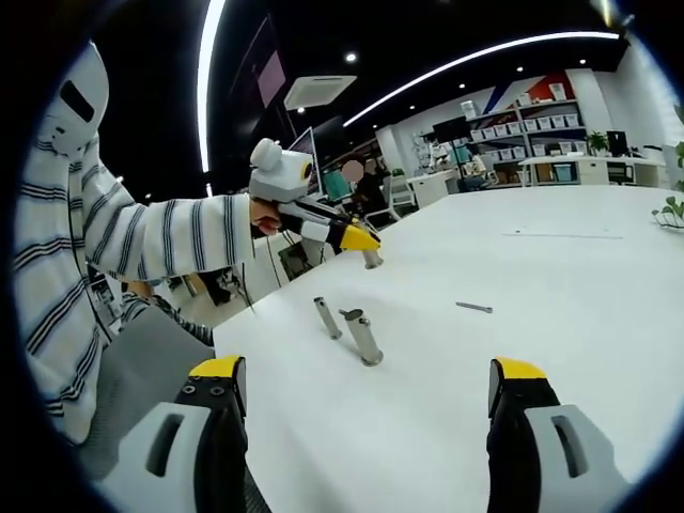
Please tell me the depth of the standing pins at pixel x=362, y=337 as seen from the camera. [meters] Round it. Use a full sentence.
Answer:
The standing pins at pixel x=362, y=337 has a depth from the camera of 0.22 meters.
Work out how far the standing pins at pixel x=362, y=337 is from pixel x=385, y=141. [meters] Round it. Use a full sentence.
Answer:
The distance of the standing pins at pixel x=362, y=337 from pixel x=385, y=141 is about 6.24 meters.
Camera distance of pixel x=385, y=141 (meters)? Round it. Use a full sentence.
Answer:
The camera is separated from pixel x=385, y=141 by 5.46 meters.
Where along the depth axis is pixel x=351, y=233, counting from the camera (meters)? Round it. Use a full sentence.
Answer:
From where the picture was taken, pixel x=351, y=233 is about 0.27 meters away.
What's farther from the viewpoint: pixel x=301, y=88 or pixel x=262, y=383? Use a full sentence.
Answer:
Seen from the camera, of pixel x=301, y=88 and pixel x=262, y=383 the further one is pixel x=301, y=88.
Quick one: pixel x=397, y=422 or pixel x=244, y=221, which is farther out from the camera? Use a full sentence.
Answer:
From the camera's viewpoint, the farther of pixel x=244, y=221 and pixel x=397, y=422 is pixel x=244, y=221.
